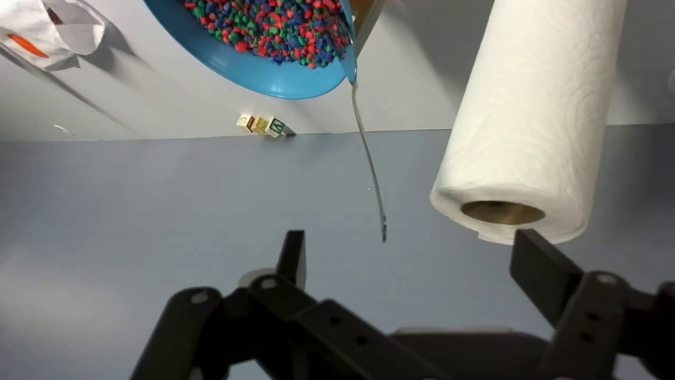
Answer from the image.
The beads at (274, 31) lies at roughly 33 cm from the camera.
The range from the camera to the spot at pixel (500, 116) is 23 cm.
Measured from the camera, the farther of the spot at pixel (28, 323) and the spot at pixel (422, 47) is the spot at pixel (28, 323).
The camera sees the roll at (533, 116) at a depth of 22 cm.
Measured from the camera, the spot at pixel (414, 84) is 61 cm away.
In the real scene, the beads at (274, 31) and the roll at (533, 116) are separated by 22 cm, point to point.
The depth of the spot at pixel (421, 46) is 53 cm.
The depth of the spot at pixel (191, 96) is 94 cm.
